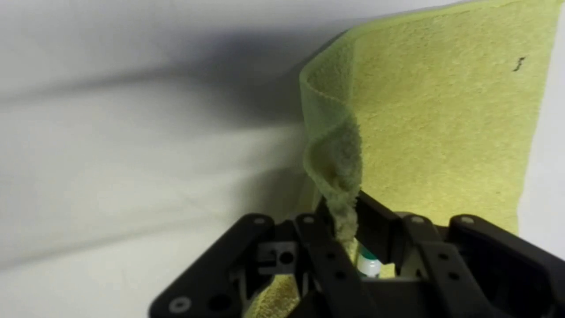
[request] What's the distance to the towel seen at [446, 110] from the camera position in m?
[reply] 0.224 meters.
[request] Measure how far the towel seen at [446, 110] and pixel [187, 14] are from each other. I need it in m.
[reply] 0.176 meters.
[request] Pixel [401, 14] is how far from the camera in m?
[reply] 0.191 meters.
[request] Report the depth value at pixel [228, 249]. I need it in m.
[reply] 0.106 meters.
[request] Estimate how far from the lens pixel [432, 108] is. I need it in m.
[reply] 0.221 meters.
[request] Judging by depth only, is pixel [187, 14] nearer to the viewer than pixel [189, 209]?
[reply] Yep.
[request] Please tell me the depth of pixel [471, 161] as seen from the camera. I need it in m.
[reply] 0.250 meters.
